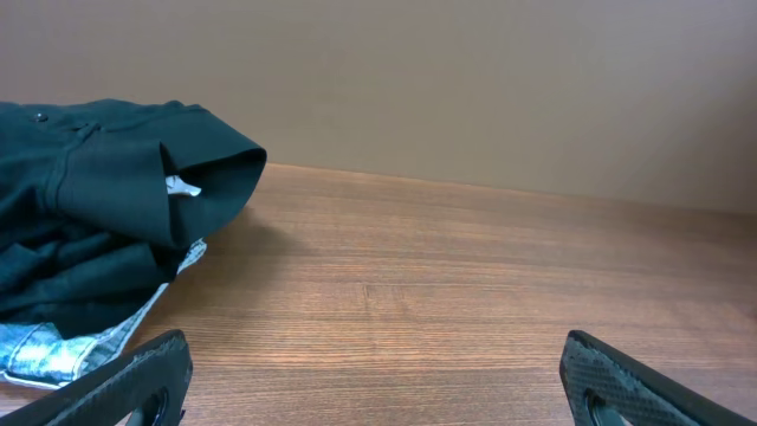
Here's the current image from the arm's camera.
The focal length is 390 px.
With the camera unmoved, the horizontal direction the cloth seen at [45, 360] must move in to be centred is right.
The vertical direction in the picture that takes the cloth seen at [45, 360] to the dark fabric seen at [98, 234] is up.
The sideways direction that takes the gripper away from the dark fabric seen at [98, 234] is right.
